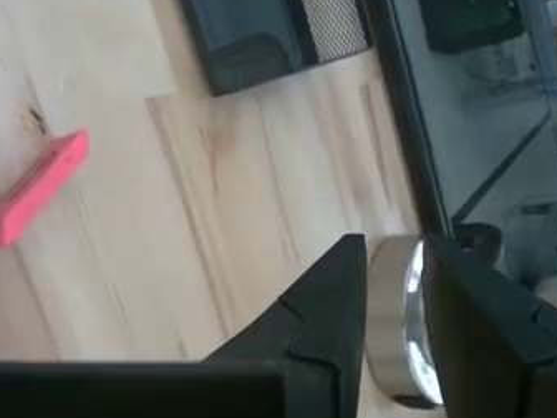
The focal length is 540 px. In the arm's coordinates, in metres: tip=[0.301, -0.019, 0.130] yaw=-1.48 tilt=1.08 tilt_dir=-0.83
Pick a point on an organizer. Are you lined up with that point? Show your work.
Organizer: pixel (259, 0)
Spot straight below the gripper: (20, 257)
Error right in the image: about 0.125 m
Error up in the image: about 0.159 m
Image right, in the arm's axes = (cos(yaw), sin(yaw)) = (cos(-1.48), sin(-1.48)) = (0.091, -0.996)
Image up, in the arm's axes = (-sin(yaw), cos(yaw)) = (0.996, 0.091)
Move = error right * image right + error up * image up = 0.125 * (0.091, -0.996) + 0.159 * (0.996, 0.091) = (0.170, -0.110) m
New position = tip + move = (0.301, -0.019) + (0.170, -0.110) = (0.471, -0.129) m
Length of the move = sqrt(0.170^2 + (-0.110)^2) = 0.202 m
Lined up (within 0.02 m)? 0.202 >= 0.02, so no
